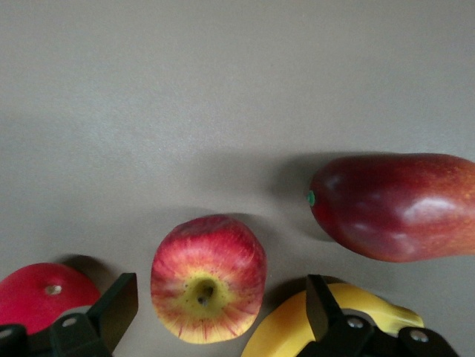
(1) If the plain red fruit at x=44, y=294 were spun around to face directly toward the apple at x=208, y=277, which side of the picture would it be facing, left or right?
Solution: right
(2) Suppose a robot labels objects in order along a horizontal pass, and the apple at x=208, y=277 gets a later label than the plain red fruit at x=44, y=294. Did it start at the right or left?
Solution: left
